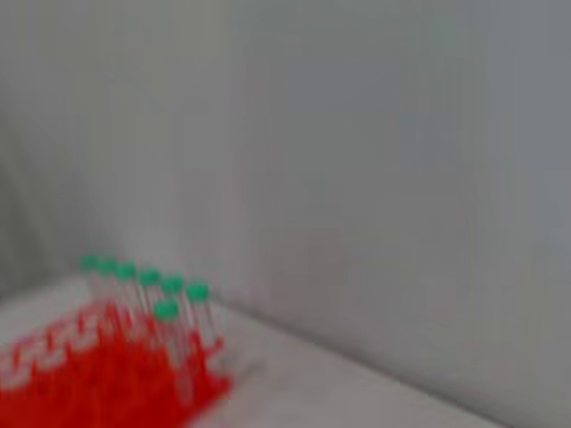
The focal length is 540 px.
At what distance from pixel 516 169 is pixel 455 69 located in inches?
3.30

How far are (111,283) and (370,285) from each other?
0.906 ft

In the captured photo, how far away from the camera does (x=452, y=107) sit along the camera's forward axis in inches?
15.87

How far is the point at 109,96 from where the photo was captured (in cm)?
71.3

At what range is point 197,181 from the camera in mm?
651

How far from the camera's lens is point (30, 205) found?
1.027m

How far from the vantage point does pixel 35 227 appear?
1058 millimetres

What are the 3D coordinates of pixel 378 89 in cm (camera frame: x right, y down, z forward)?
(7.1, -10.2, 43.9)

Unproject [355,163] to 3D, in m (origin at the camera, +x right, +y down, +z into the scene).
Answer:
(0.057, -0.046, 0.481)

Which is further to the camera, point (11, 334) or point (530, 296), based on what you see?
point (11, 334)

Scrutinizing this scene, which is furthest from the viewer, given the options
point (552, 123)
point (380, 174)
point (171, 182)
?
point (171, 182)

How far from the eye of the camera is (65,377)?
57.5 centimetres

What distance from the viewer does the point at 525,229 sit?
40.1cm

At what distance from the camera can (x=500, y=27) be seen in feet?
1.187

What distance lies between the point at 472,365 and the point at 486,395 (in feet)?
0.100

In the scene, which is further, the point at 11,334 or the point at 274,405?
the point at 11,334

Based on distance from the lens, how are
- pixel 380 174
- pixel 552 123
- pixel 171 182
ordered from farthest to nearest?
1. pixel 171 182
2. pixel 380 174
3. pixel 552 123

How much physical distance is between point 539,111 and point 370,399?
0.975ft

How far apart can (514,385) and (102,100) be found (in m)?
0.596

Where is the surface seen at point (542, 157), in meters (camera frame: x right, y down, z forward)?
(0.172, -0.040, 0.374)

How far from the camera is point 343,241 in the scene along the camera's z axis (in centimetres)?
52.6

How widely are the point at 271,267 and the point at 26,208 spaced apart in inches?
25.62

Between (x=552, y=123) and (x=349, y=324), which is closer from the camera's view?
(x=552, y=123)
